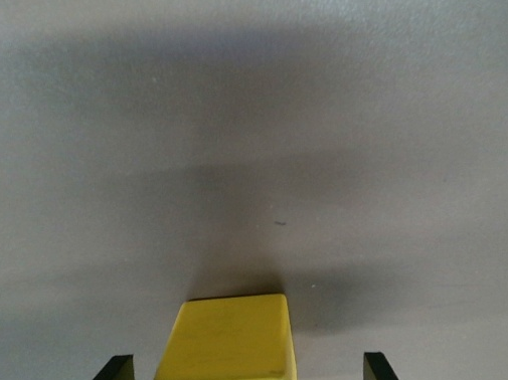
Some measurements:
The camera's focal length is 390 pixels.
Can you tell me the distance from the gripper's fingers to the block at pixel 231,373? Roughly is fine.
Approx. 2cm.

